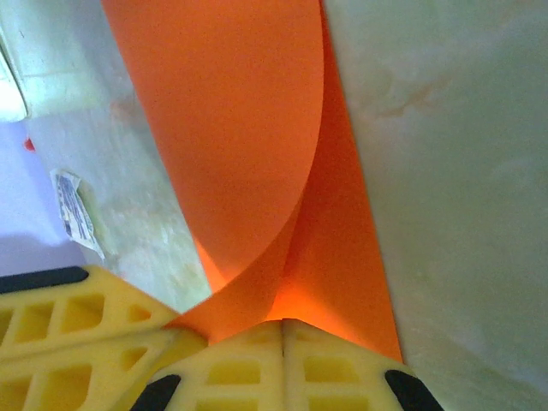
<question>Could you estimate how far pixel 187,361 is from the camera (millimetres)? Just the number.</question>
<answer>69</answer>
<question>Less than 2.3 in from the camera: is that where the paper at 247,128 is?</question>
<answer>Nope</answer>
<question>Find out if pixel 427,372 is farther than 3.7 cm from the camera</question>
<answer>Yep</answer>
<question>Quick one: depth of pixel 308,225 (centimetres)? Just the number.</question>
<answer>9.3</answer>
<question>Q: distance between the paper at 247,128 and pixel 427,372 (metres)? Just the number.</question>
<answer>0.080</answer>
